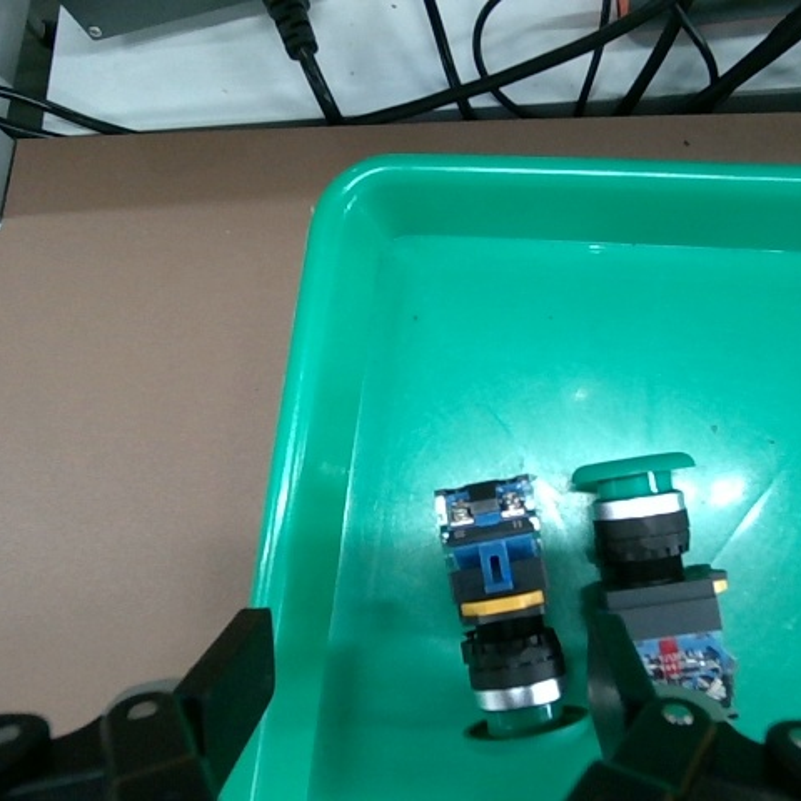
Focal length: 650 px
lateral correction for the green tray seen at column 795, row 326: right
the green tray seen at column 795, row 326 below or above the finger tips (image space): above
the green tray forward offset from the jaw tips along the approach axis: 0.078 meters
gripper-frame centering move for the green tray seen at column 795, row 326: right: 0.127 meters, up: 0.079 meters
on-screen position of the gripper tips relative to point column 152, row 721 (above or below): above
